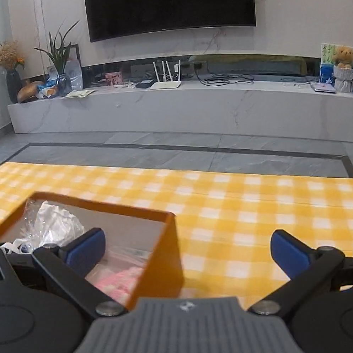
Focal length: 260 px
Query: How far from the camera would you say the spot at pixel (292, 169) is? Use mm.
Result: 1221 millimetres.
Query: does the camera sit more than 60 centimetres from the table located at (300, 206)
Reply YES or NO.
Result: NO.
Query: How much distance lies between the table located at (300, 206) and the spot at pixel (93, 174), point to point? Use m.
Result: 0.421 metres.
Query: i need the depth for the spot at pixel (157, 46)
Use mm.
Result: 1680 millimetres.
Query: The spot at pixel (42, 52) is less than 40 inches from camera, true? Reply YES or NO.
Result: NO.
